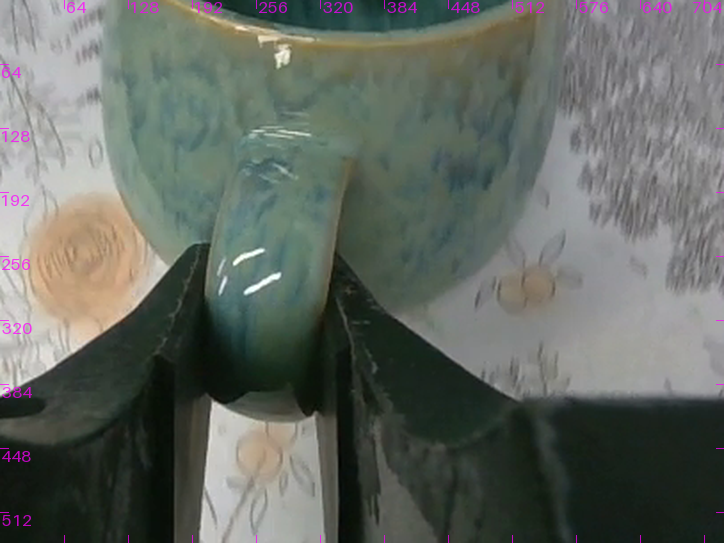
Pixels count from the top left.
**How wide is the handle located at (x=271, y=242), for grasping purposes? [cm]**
Best guess: 1.9 centimeters.

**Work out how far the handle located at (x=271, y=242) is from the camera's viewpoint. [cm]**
The handle located at (x=271, y=242) sits about 11.8 centimeters away.

